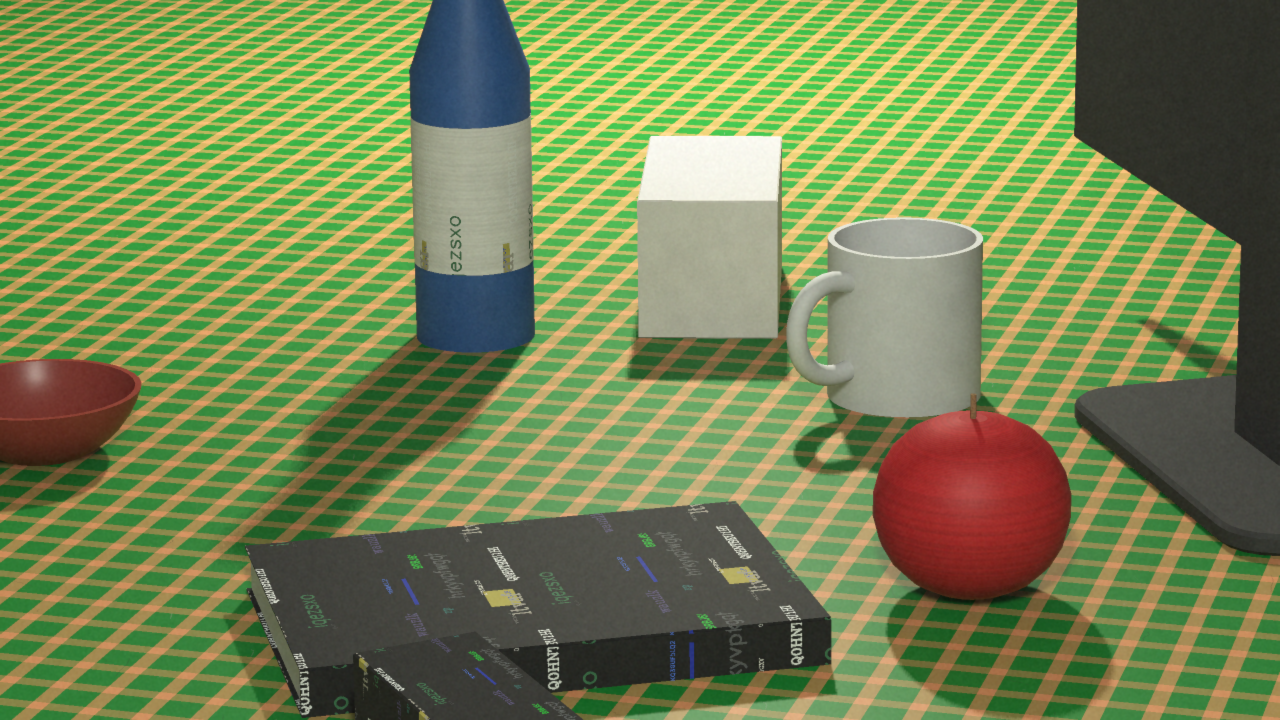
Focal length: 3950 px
Determine the additional camera distance of the bowl located at (61, 408) over the book located at (543, 600). (Unit: cm) Round it. 28
Which of these is closer to the viewer: the surface at (288, 667) or the surface at (474, 239)? surface at (288, 667)
If I drew a straight line from the mug located at (896, 317) to the book located at (543, 600), how long would it be? (Unit: cm) Round it. 34
How far back from the lens is the surface at (461, 389)? (Unit: cm) Round it. 192
which is deeper the box located at (710, 237) or the surface at (1212, 587) box located at (710, 237)
Depth reading at the mug located at (896, 317)? (Unit: cm) Round it. 186
